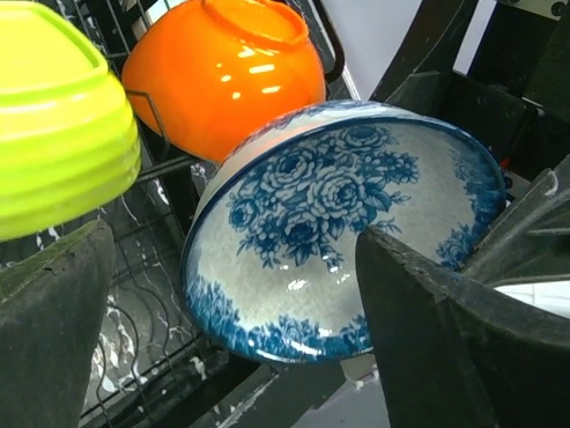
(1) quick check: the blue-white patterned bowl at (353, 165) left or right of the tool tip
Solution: right
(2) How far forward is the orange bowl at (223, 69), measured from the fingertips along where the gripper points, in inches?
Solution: 4.2 inches
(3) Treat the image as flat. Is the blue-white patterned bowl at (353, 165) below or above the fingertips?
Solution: above
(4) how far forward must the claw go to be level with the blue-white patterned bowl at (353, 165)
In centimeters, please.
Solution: 4.0 centimeters
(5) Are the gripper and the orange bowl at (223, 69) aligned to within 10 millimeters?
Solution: no
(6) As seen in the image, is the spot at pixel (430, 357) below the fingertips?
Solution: yes
